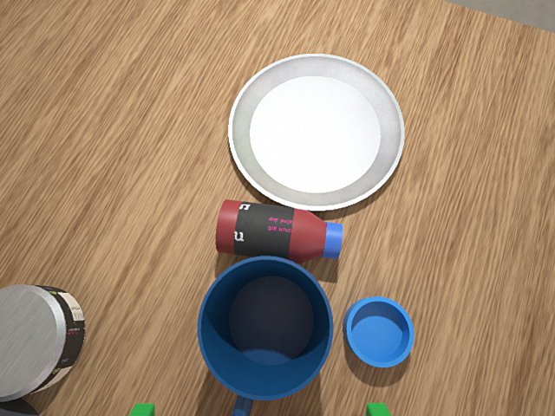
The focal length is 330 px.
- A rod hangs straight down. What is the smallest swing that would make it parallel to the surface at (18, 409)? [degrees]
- around 0°
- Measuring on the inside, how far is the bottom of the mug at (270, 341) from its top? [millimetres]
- around 82 mm
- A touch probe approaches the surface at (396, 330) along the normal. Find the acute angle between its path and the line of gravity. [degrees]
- around 1°
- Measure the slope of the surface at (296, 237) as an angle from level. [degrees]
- around 15°
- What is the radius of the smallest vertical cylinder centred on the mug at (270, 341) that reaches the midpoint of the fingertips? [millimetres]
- around 30 mm
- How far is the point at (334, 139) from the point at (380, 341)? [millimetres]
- around 188 mm
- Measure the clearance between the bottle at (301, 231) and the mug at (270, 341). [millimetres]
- around 8 mm
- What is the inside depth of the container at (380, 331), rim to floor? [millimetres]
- around 17 mm
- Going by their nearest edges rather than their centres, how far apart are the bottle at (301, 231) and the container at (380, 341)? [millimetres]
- around 38 mm
